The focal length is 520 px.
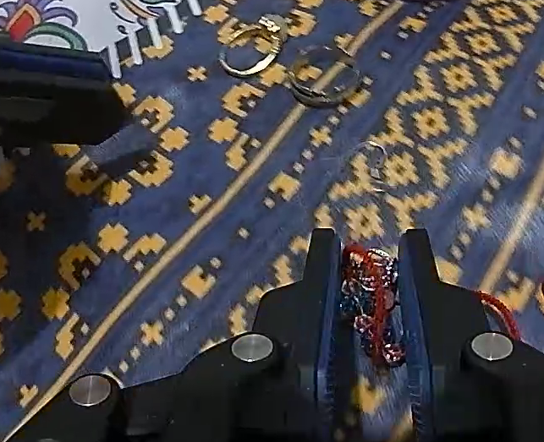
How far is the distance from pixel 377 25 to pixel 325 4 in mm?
23

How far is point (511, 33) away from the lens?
14.8 centimetres

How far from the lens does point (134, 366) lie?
122 millimetres

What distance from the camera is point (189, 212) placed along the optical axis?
0.142m

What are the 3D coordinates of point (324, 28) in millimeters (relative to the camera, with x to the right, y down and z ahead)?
(17, -64, 167)

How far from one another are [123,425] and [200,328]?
5.1cm

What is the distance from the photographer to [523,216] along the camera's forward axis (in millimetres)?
122

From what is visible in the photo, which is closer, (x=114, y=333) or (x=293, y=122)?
(x=114, y=333)

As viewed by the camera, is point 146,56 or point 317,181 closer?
point 317,181

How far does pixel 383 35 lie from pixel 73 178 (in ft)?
0.357

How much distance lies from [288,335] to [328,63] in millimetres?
99

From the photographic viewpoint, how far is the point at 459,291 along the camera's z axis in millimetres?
94

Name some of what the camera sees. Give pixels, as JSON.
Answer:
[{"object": "small thin ring", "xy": [375, 156]}, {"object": "gold ring", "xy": [255, 51]}]

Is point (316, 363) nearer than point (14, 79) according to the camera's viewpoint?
Yes

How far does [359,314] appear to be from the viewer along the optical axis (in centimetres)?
12.0

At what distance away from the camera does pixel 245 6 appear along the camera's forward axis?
17.7cm

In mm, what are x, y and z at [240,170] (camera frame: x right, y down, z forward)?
(-9, -14, 146)

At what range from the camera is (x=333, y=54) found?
160 mm
